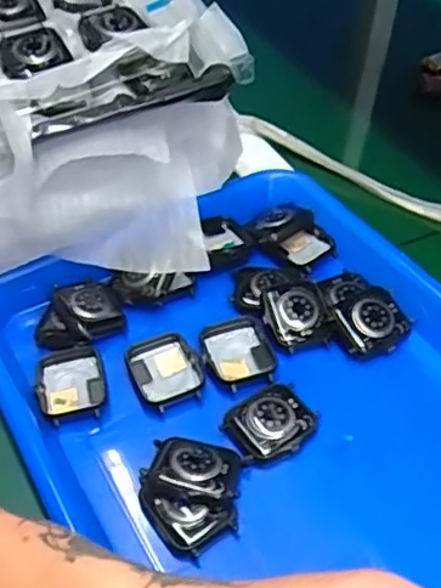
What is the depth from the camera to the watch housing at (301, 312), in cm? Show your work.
Opposite edges: (288, 282), (307, 347)
Real span across the view ≈ 4.1 cm
Apparent span = √((307 - 288)² + (347 - 282)²) = 68 px
Focal length ≈ 680 px
Depth = focal length × real span / apparent span = 680 × 4.1 / 68 = 41.0 cm
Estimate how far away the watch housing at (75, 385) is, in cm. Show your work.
Opposite edges: (80, 346), (96, 417)
Real span across the view ≈ 4.1 cm
Apparent span = √((96 - 80)² + (417 - 346)²) = 73 px
Depth = focal length × real span / apparent span = 680 × 4.1 / 73 = 38.2 cm
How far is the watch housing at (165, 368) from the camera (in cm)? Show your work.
Opposite edges: (135, 344), (162, 413)
Real span across the view ≈ 4.2 cm
Apparent span = √((162 - 135)² + (413 - 344)²) = 74 px
Depth = focal length × real span / apparent span = 680 × 4.2 / 74 = 38.6 cm
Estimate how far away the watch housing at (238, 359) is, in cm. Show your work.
Opposite edges: (214, 324), (235, 392)
Real span across the view ≈ 4.1 cm
Apparent span = √((235 - 214)² + (392 - 324)²) = 71 px
Depth = focal length × real span / apparent span = 680 × 4.1 / 71 = 39.3 cm
